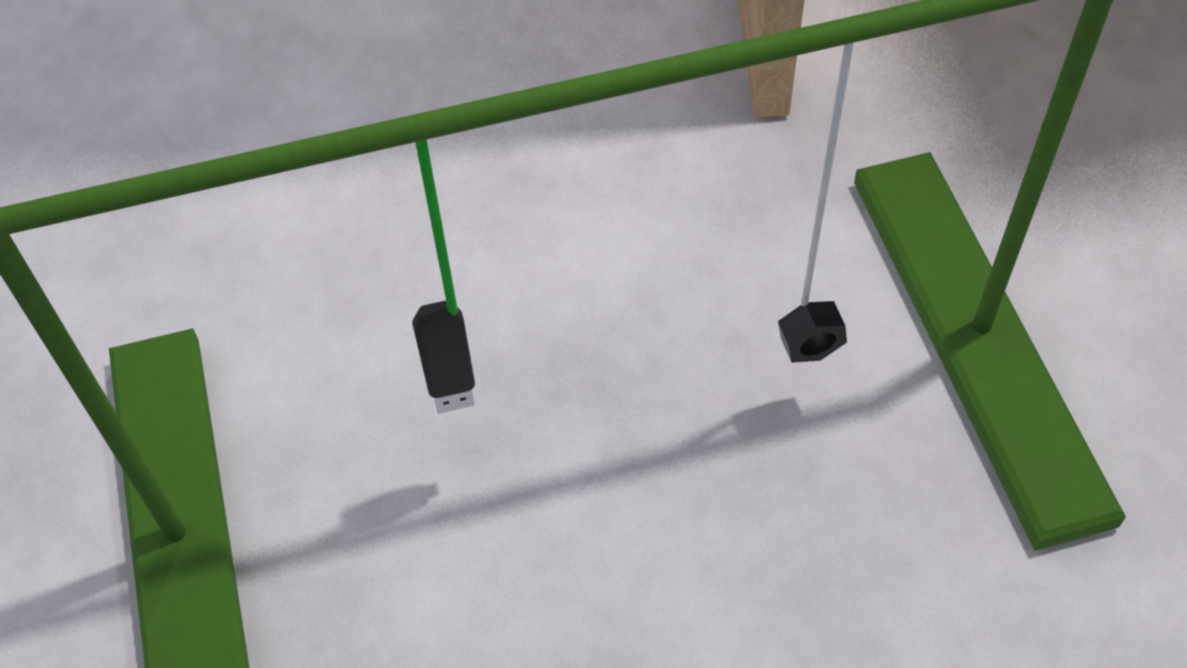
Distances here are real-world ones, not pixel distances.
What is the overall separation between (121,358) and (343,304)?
0.080 metres

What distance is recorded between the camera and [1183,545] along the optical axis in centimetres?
47.1

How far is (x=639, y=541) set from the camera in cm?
47.7

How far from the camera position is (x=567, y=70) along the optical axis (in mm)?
593

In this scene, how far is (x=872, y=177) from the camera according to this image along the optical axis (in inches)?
21.37

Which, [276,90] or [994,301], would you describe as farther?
[276,90]

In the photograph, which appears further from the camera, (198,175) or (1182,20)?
(1182,20)

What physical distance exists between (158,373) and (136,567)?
0.239 feet

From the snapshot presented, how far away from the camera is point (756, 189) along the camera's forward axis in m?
0.556

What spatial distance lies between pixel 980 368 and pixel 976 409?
0.016 meters

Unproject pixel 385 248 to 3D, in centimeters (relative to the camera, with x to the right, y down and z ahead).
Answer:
(-7.8, -3.2, 54.5)

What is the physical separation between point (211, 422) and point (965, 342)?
26.3 centimetres

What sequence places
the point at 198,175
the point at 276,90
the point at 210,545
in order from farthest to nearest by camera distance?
1. the point at 276,90
2. the point at 210,545
3. the point at 198,175

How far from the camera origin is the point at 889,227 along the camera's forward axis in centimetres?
53.1

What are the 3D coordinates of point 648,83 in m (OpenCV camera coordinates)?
(0.013, -0.061, 0.351)

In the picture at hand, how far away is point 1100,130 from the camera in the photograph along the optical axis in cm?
56.8

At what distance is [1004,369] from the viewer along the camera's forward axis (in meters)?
0.495
